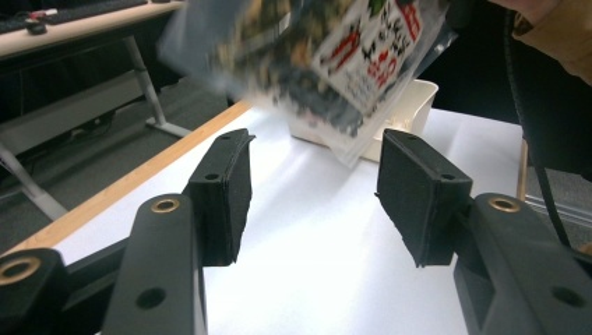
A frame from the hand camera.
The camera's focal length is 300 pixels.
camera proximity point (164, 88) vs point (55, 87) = point (55, 87)
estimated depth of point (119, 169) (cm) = 164.2
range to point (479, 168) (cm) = 46.4
